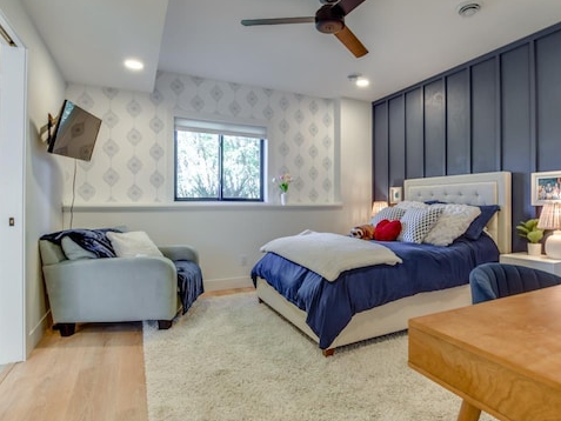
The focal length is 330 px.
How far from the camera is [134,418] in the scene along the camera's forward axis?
1.76m

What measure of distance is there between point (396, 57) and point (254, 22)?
5.87ft

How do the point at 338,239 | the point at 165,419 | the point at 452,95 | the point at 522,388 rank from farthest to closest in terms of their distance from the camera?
the point at 452,95
the point at 338,239
the point at 165,419
the point at 522,388

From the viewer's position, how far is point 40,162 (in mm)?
2754

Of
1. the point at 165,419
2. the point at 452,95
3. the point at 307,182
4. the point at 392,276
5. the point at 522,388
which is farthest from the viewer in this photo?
the point at 307,182

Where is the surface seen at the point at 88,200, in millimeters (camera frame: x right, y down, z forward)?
(-2030, -114, 3776)

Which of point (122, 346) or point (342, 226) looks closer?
point (122, 346)

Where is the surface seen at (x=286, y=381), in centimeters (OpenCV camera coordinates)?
(5, 101, 200)

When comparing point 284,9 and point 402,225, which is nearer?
point 284,9

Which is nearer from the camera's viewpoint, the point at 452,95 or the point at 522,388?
the point at 522,388

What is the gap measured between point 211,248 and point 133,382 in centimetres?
215

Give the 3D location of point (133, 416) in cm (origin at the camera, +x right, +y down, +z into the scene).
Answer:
(-72, 103, 177)

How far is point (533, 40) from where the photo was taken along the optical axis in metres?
2.85

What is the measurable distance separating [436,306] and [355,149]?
282 cm

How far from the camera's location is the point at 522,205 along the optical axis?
3.03 meters

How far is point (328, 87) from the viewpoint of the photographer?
4.36 m

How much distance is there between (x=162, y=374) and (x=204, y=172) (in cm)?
264

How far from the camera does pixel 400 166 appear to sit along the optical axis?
4.49 m

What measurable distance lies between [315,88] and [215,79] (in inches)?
51.1

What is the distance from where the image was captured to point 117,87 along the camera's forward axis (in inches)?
150

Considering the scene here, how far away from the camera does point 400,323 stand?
2.56 metres

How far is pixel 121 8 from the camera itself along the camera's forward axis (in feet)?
7.37

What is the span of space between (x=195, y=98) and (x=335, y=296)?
3088 millimetres
